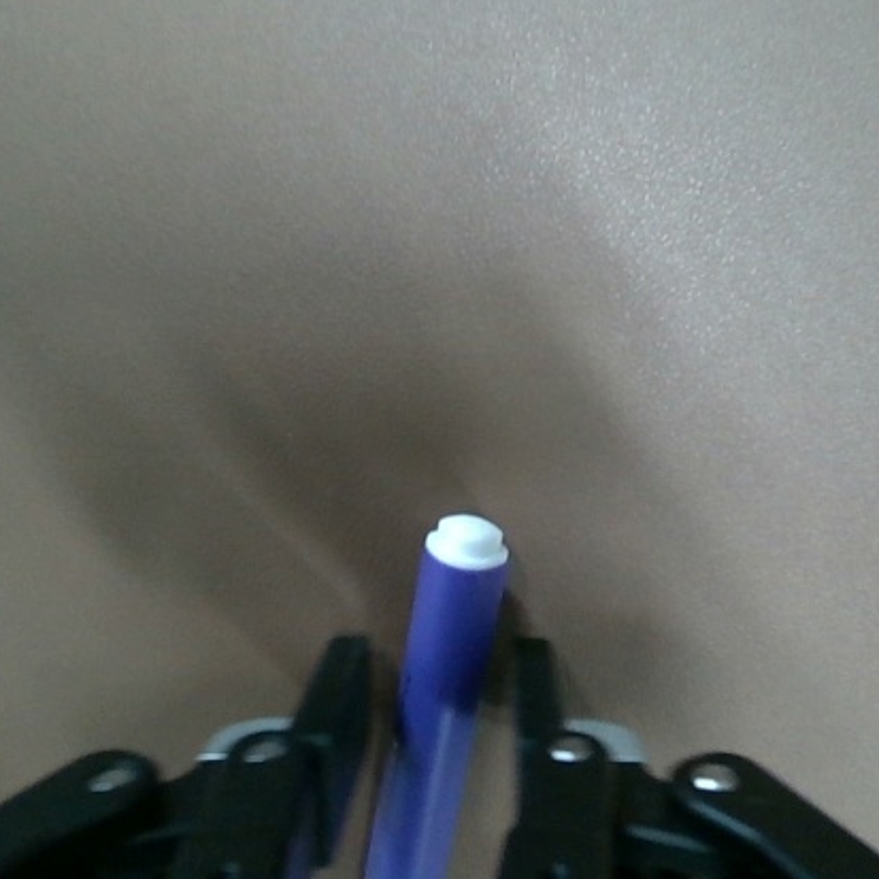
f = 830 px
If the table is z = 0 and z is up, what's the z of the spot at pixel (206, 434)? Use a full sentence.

Relative to the table, the height of the spot at pixel (206, 434) is 0.000 m.

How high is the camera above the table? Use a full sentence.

The camera is 0.146 m above the table.

